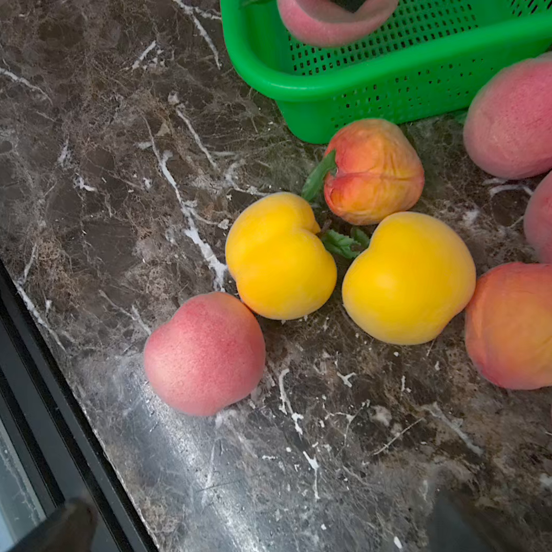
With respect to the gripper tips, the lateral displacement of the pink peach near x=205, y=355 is 1.5 inches left.
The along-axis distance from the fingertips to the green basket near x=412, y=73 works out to 7.7 inches.
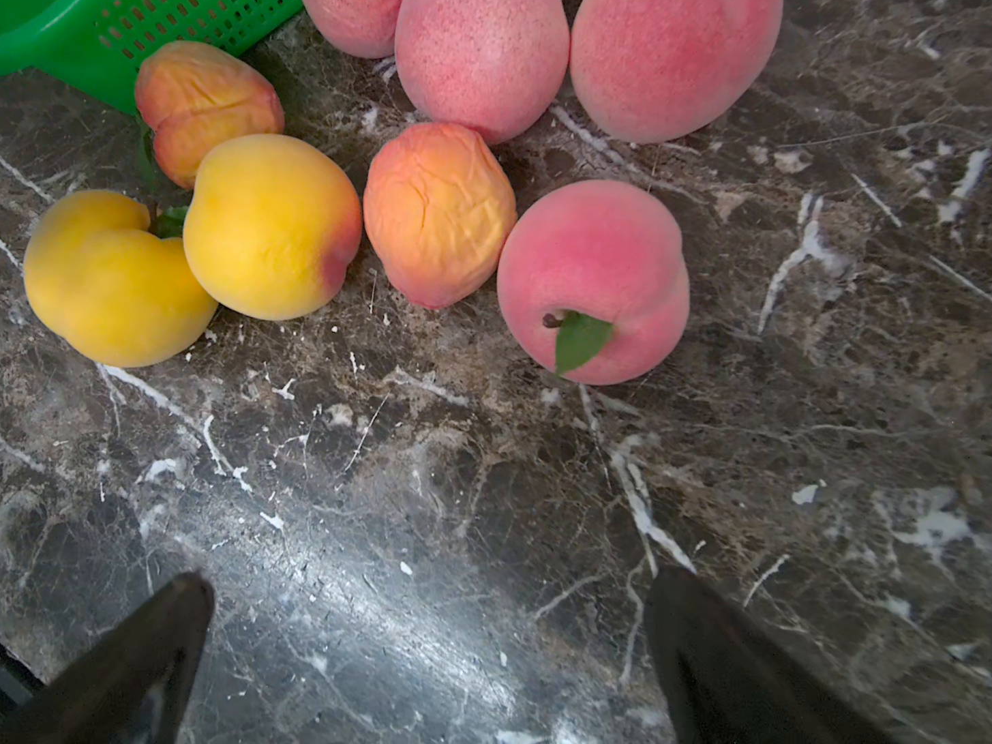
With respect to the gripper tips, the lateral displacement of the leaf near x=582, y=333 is 2.1 inches right.
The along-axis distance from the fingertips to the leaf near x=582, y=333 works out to 3.4 inches.
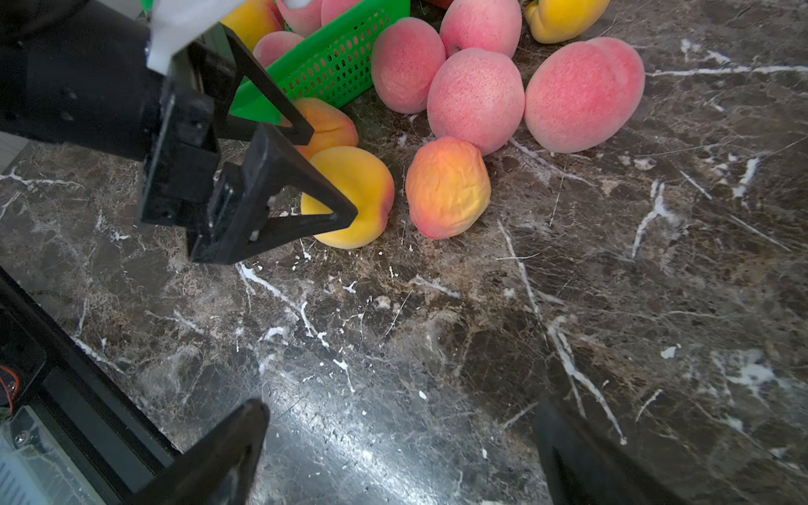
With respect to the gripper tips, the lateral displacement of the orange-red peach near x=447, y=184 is 1.2 inches right.
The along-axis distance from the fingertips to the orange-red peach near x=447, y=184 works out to 5.6 inches.
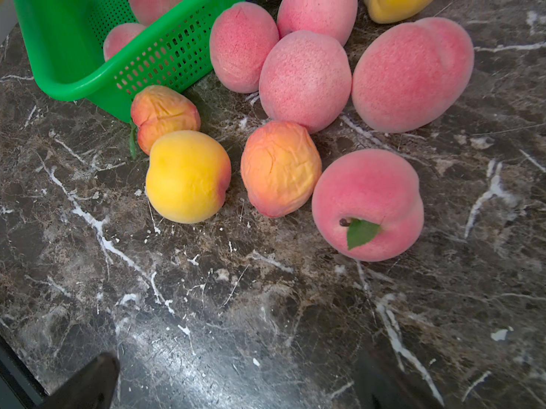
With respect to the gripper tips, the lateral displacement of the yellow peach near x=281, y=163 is 1.2 inches right.
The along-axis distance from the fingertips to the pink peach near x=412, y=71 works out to 5.7 inches.
